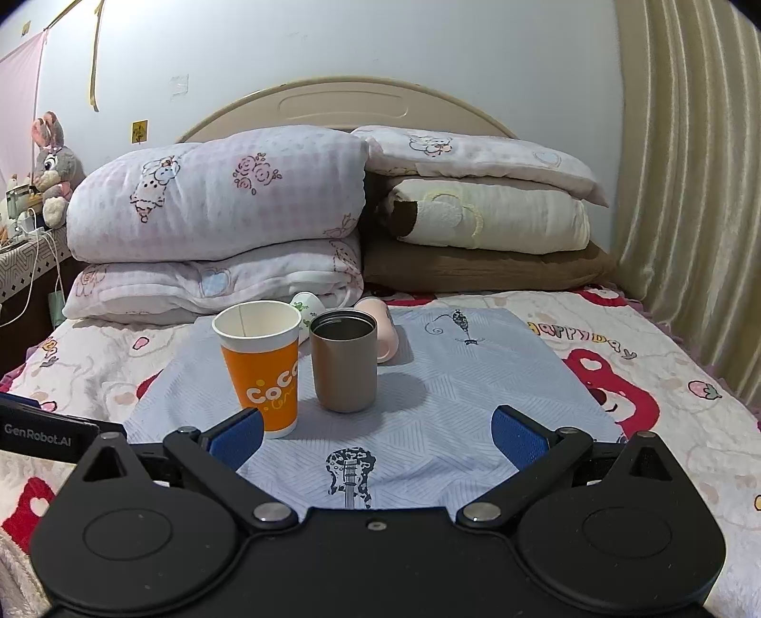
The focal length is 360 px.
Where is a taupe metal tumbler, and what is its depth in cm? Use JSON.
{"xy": [350, 352], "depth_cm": 36.0}
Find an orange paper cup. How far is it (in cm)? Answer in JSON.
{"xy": [247, 323], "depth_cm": 35.8}
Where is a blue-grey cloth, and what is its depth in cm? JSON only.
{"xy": [424, 447], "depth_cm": 35.6}
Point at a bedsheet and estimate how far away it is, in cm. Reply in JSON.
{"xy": [93, 370], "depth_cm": 42.5}
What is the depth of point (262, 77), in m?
0.906
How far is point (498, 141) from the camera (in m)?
0.713
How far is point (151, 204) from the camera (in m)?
0.505
